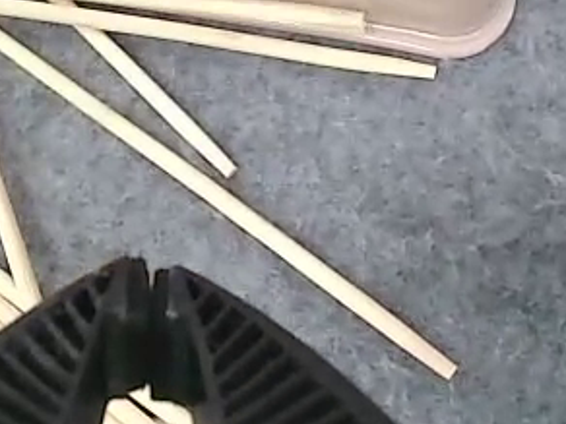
Of the spot at pixel (53, 419) and the spot at pixel (62, 159), the one farther from the camera is the spot at pixel (62, 159).
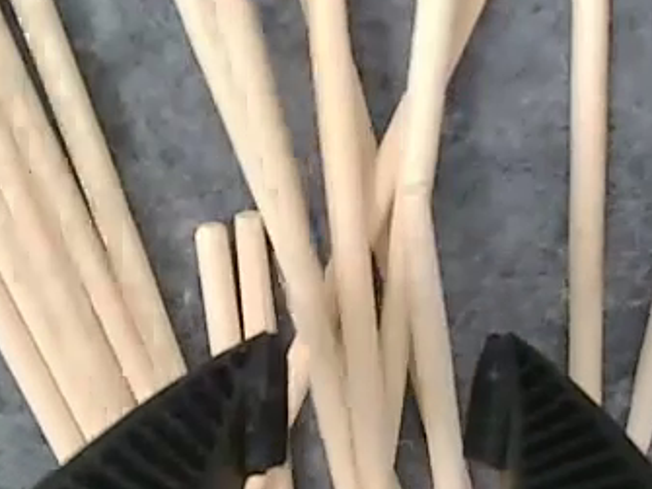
Of the spot at pixel (316, 460) and the spot at pixel (386, 24), the one farther from the camera is the spot at pixel (316, 460).
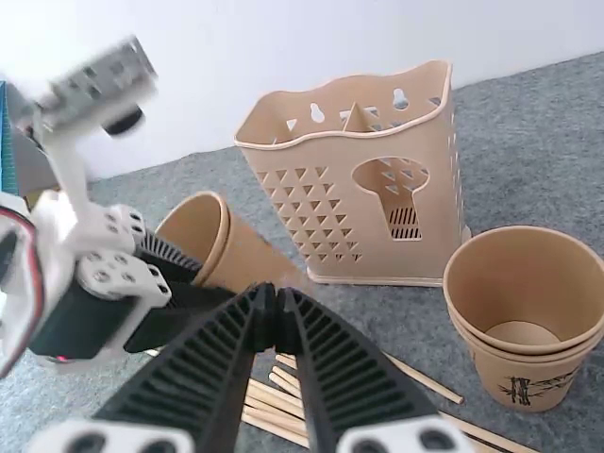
Of the spot at pixel (457, 343) and the spot at pixel (34, 265), the one farther from the camera is the spot at pixel (457, 343).
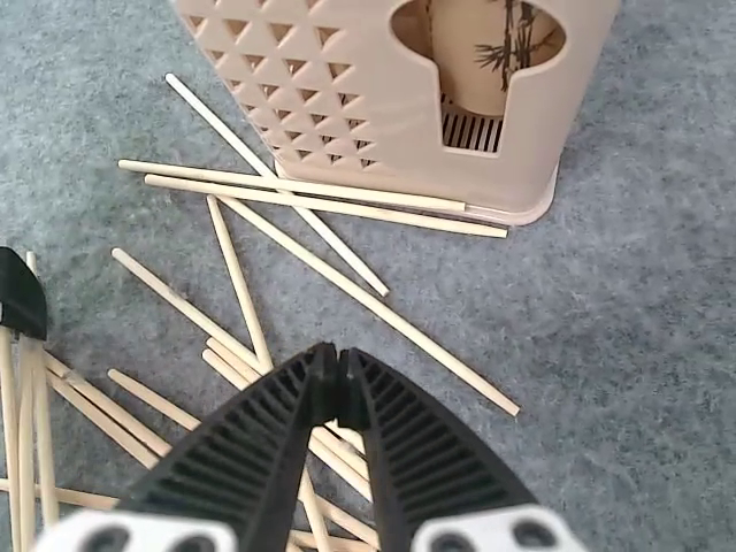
Of the spot at pixel (420, 258) and the spot at pixel (206, 16), the one farther from the camera is the spot at pixel (420, 258).
